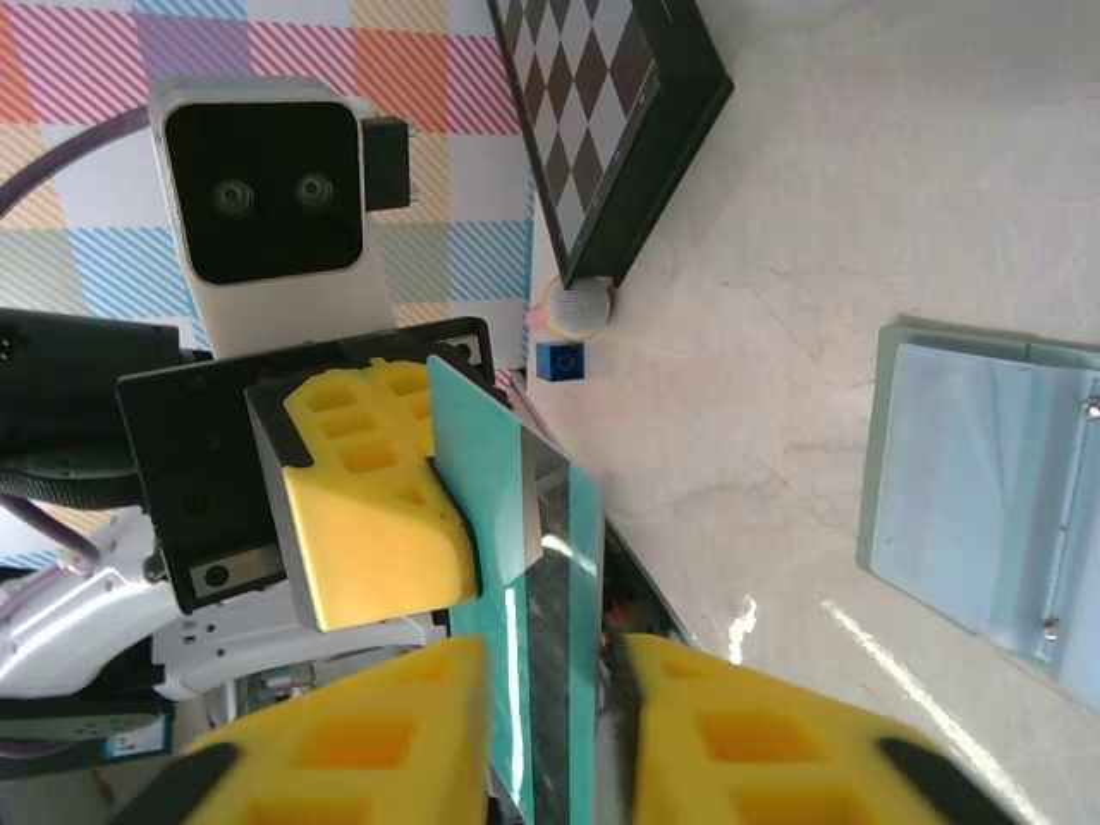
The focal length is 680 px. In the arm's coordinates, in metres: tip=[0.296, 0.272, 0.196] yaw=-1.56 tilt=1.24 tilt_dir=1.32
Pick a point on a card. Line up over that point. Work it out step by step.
Card: pixel (550, 568)
Going straight down, the gripper lands at: (564, 666)
Gap right in the image ≈ -0.003 m
Gap up in the image ≈ 0.013 m
Image right, in the arm's axes = (cos(yaw), sin(yaw)) = (cos(-1.56), sin(-1.56)) = (0.011, -1.000)
Image up, in the arm's axes = (-sin(yaw), cos(yaw)) = (1.000, 0.011)
Move = gap right × image right + gap up × image up = -0.003 × (0.011, -1.000) + 0.013 × (1.000, 0.011) = (0.013, 0.003) m
Goal = tip + move = (0.296, 0.272) + (0.013, 0.003) = (0.309, 0.275) m
Distance to move = √(0.013² + 0.003²) = 0.013 m
Lined up before moving (within 0.02 m)? 0.013 < 0.02, so yes
